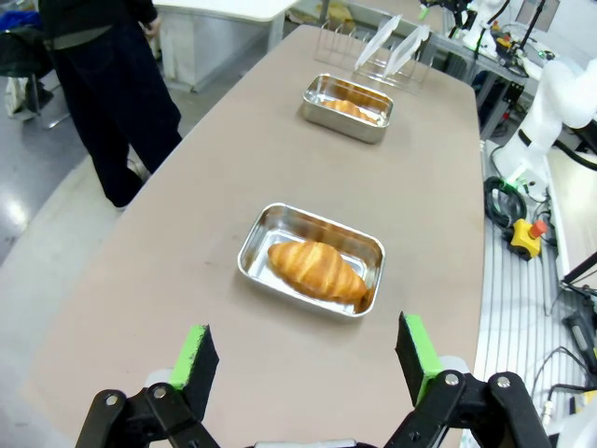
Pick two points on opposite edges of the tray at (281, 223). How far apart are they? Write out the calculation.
Actual span ≈ 12.2 cm
Edges: (297, 301), (329, 221)
Span in pixels = √((329 − 297)² + (301 − 221)²) = 86 px
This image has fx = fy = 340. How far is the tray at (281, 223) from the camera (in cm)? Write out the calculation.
Depth = focal length × actual span ÷ span in pixels = 340 × 12.2 ÷ 86 = 48.2 cm
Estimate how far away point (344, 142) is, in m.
0.661
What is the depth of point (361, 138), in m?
0.660
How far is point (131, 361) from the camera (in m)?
0.378
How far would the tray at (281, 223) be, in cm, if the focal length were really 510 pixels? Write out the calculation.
Depth = focal length × actual span ÷ span in pixels = 510 × 12.2 ÷ 86 = 72.3 cm
